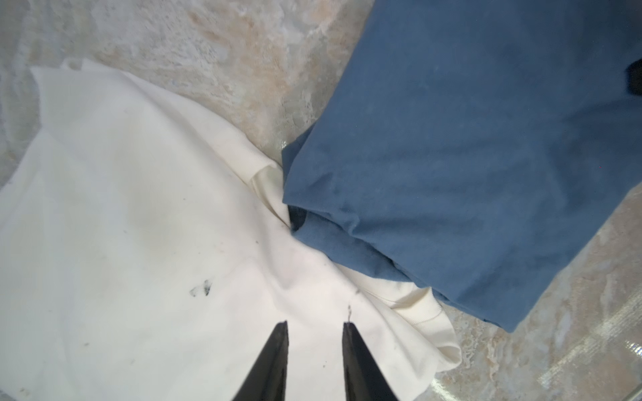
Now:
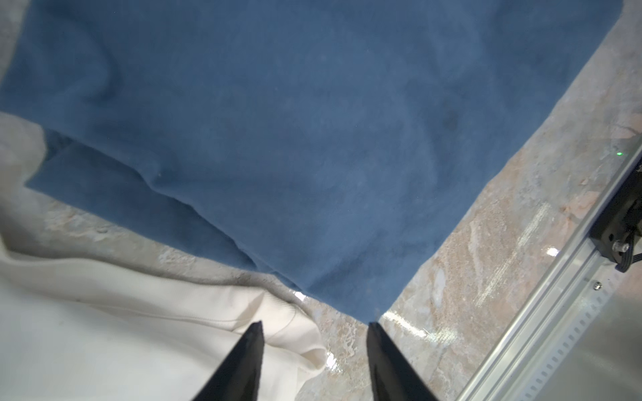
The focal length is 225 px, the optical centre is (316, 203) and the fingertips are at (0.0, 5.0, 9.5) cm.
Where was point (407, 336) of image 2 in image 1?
[521, 368]
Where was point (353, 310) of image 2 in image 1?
[498, 317]
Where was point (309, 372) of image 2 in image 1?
[446, 364]
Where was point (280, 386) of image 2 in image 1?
[425, 366]
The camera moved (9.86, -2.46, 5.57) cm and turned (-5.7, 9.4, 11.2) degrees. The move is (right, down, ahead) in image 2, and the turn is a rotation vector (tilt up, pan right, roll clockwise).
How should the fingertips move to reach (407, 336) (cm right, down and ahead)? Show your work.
Match in image 1: (521, 368)
Lens distortion: small
Corrected for the turn = (521, 368) rotated by (5.7, -9.4, -11.2) degrees = (474, 287)
Disparity in x = 474 − 407 = 67 px
Pixels from centre = 474 − 316 = 158 px
Depth = (focal length × move right − pixels from centre × move ahead) / disparity = (225 × 9.86 − 158 × 5.57) / 67 = (2218.5 − 880.06) / 67 = 1338.44 / 67 = 20.0 cm
Right of the camera ≈ 8.1 cm
Down from the camera ≈ 11.1 cm
Offset = (right, down, depth) − fingertips = (8.1, 11.1, 20.0) − (0.0, 5.0, 9.5) = (8.1, 6.1, 10.5) cm
Would closing now pinch that exact spot? no
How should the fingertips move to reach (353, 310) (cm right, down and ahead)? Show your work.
Match in image 1: (498, 317)
Lens distortion: small
Corrected for the turn = (498, 317) rotated by (5.7, -9.4, -11.2) degrees = (452, 251)
Disparity in x = 452 − 353 = 99 px
Pixels from centre = 452 − 316 = 136 px
Depth = (focal length × move right − pixels from centre × move ahead) / disparity = (225 × 9.86 − 136 × 5.57) / 99 = (2218.5 − 757.52) / 99 = 1460.98 / 99 = 14.8 cm
Right of the camera ≈ 2.4 cm
Down from the camera ≈ 6.6 cm
Offset = (right, down, depth) − fingertips = (2.4, 6.6, 14.8) − (0.0, 5.0, 9.5) = (2.4, 1.6, 5.3) cm
Would closing now pinch that exact spot? no
